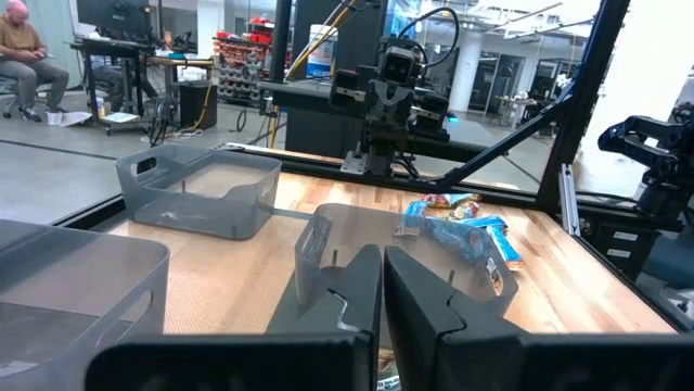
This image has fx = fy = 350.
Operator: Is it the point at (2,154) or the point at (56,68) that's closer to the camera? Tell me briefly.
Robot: the point at (2,154)
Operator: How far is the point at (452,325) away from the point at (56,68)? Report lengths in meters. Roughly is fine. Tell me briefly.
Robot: Straight line: 4.6 meters.
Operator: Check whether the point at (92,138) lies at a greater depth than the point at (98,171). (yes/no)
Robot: yes
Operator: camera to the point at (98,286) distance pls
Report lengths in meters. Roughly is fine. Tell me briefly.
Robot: 0.3 meters.
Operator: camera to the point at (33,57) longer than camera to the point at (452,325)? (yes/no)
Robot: yes
